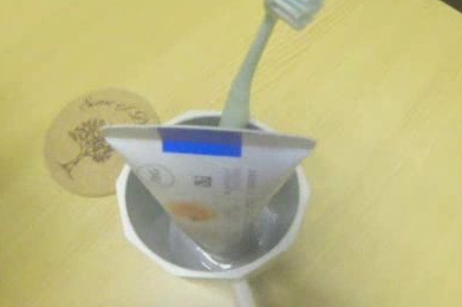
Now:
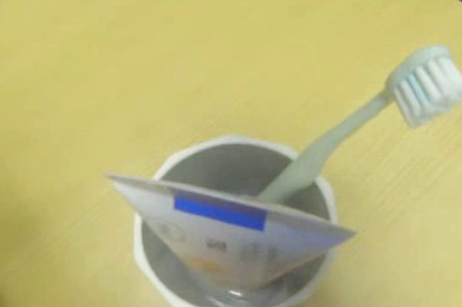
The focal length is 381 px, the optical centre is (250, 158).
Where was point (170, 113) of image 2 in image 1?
[62, 46]
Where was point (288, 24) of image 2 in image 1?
out of view
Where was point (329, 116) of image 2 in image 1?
[183, 36]
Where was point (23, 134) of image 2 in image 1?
out of view
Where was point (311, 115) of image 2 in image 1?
[169, 36]
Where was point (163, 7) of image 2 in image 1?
out of view
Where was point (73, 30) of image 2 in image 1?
out of view
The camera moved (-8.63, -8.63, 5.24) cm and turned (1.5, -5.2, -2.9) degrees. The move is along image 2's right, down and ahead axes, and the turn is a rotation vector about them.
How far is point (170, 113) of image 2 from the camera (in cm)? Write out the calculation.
In image 1: (62, 46)
Lens distortion: too large to triangulate
Depth ≈ 30.0 cm
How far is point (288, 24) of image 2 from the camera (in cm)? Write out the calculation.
In image 1: out of view, so can't triangulate
Depth ≈ 34.1 cm
